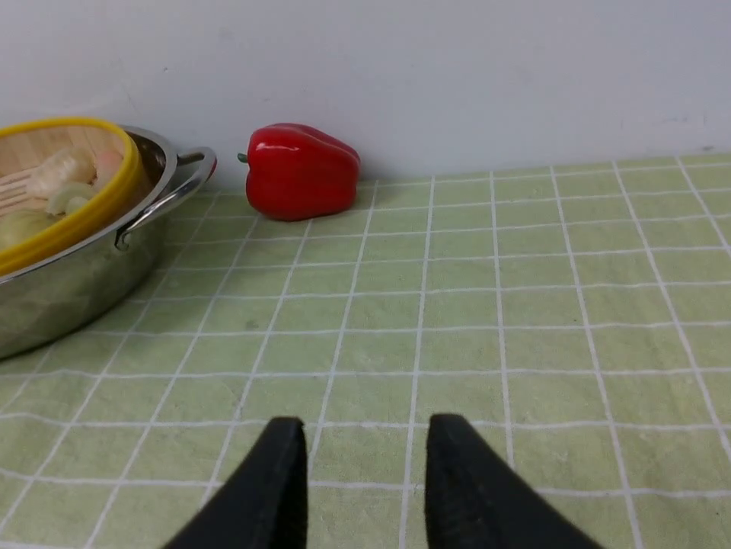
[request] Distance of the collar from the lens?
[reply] I can't see the collar here.
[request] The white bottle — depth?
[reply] I can't find the white bottle in this picture.
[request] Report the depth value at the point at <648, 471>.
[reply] 11.8 in
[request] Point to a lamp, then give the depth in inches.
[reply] No lamp in view, so I can't say.
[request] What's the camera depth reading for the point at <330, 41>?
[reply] 20.3 in
